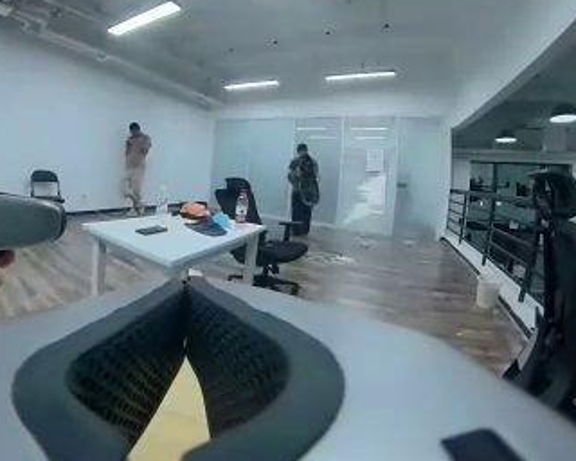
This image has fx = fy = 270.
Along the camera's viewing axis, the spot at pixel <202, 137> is 21.4 feet out.
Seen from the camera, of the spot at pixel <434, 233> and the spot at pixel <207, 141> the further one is the spot at pixel <207, 141>.
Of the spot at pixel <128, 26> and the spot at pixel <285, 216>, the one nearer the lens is the spot at pixel <128, 26>.
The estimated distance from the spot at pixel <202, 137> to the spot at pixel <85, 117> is 11.2 feet.
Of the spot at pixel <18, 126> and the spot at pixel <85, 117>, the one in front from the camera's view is the spot at pixel <18, 126>.
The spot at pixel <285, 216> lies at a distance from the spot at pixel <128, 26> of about 16.5 feet.
